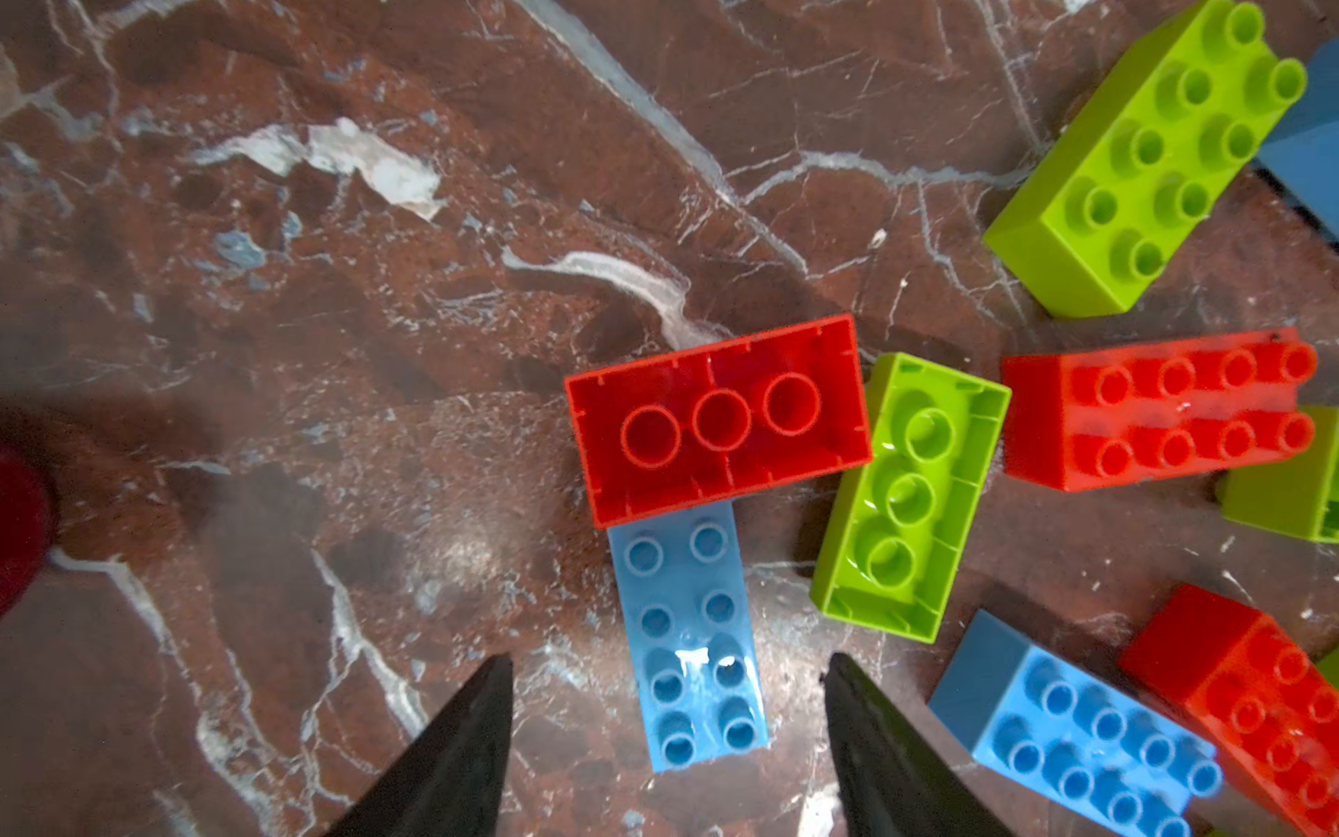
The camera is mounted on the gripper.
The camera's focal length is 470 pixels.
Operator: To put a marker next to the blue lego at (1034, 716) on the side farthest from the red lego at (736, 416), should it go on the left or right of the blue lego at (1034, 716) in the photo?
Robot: right
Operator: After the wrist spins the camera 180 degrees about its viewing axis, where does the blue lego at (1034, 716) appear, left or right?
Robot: left
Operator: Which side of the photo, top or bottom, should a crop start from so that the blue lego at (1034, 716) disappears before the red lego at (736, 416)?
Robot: bottom
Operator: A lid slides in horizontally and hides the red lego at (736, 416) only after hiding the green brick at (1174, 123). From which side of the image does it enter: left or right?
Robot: right
